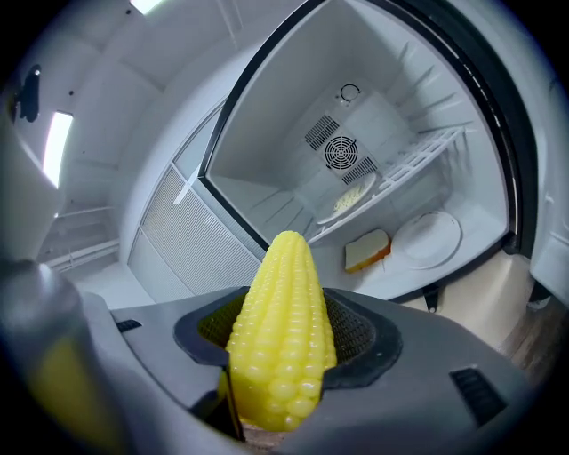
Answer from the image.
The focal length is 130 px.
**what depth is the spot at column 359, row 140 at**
0.266 meters

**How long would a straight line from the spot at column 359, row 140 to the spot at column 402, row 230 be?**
0.239 meters

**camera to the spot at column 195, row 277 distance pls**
1.509 meters

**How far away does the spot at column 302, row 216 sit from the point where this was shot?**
0.362 meters

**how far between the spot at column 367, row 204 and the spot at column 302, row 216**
0.196 meters

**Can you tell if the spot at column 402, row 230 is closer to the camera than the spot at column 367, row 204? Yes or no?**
No

